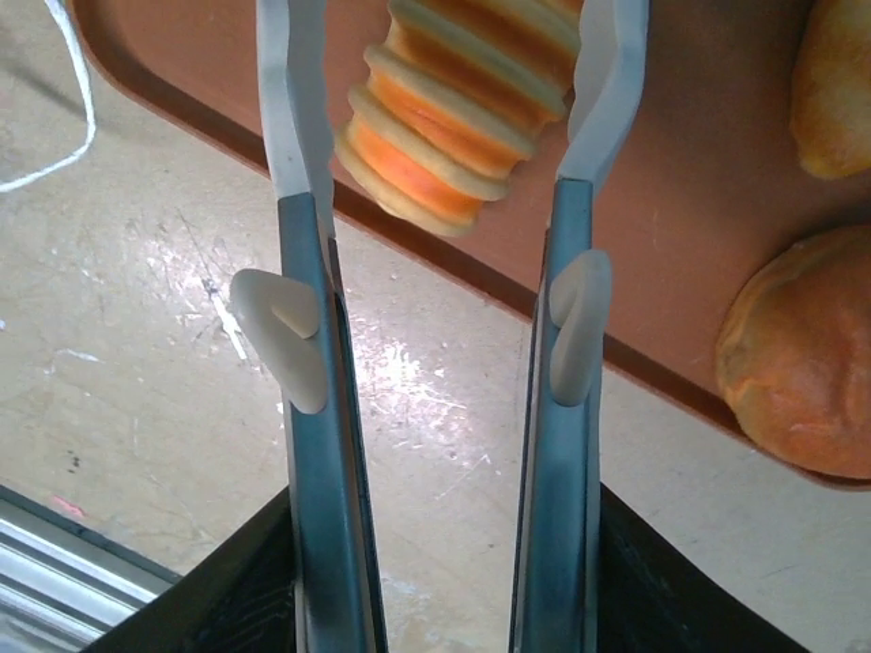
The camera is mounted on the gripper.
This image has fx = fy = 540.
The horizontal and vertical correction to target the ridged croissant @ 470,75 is 0.007 m to the right and 0.065 m up.
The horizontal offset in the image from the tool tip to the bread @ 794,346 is 0.118 m to the right.
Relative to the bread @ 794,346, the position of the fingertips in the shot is lower.
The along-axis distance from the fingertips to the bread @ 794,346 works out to 0.085 m.
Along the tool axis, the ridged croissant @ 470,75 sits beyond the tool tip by 0.100 m.
